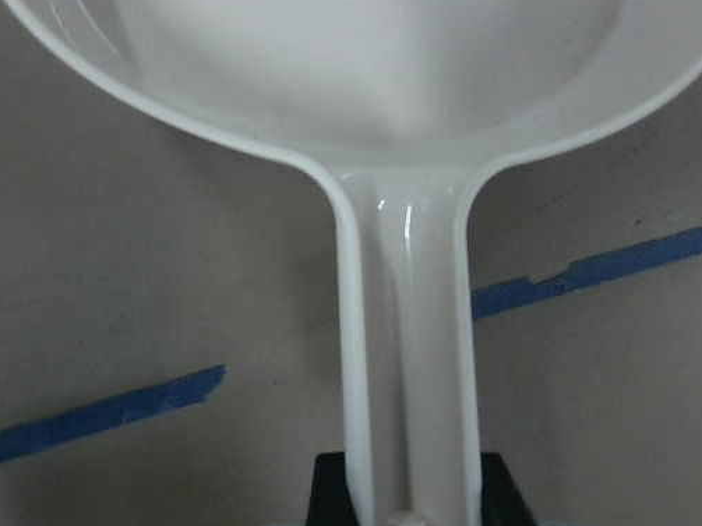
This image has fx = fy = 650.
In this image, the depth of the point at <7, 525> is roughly 21.3 cm.
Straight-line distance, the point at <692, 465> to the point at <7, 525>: 24.2 cm.
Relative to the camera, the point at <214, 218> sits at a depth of 21.7 cm.
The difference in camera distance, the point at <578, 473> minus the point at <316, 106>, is 3.2 cm.
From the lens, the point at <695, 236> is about 23.5 cm away.
